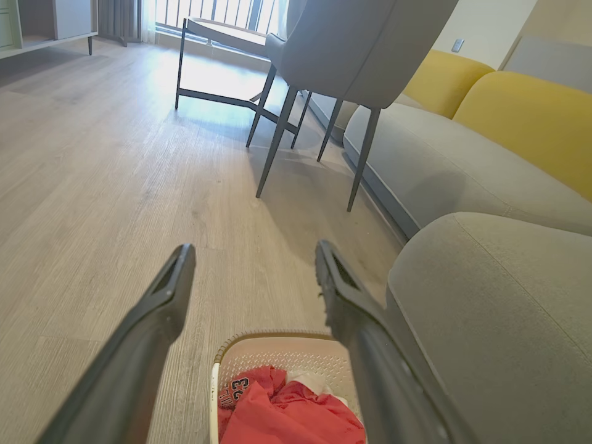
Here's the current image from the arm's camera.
Please report the distance between the lens and point x=4, y=121. Answer: 105.1 centimetres
Tell me if the basket near x=278, y=352 is beyond 100 centimetres from the camera. Reply YES or NO. Answer: NO
I want to know how far point x=428, y=211 is from the camera. Answer: 108.7 centimetres
Quick one: point x=446, y=43 or point x=309, y=211, which is farther out from the camera? Answer: point x=446, y=43
depth of point x=13, y=120 Answer: 107.8 centimetres
